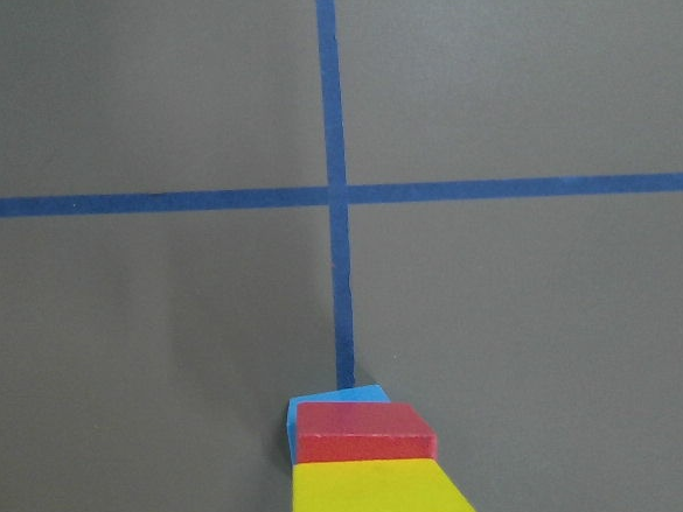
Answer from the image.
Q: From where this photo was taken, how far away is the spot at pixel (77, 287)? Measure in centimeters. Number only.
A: 27.6
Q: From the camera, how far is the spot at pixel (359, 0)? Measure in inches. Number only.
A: 11.3
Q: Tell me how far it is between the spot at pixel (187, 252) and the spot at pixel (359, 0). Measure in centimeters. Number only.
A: 16.0
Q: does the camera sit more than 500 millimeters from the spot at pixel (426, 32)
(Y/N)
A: N
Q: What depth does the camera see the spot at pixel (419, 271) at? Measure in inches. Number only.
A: 11.3
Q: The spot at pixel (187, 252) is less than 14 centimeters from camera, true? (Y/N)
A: N
